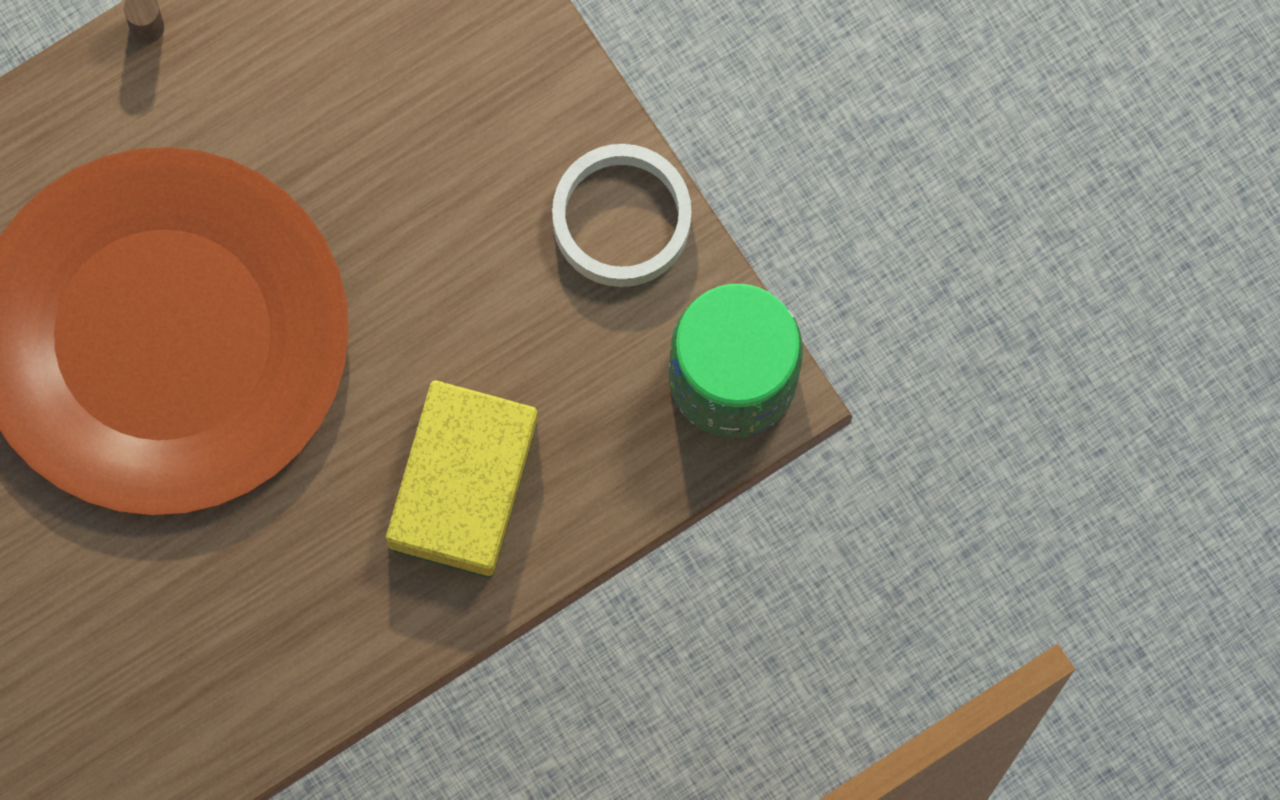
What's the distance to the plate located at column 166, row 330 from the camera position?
The camera is 10.6 ft from the plate located at column 166, row 330.
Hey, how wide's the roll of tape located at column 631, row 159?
I'd estimate 0.3 ft.
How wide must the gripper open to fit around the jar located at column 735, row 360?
I'd put it at 0.3 ft.
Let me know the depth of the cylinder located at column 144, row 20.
Roughly 10.6 ft.
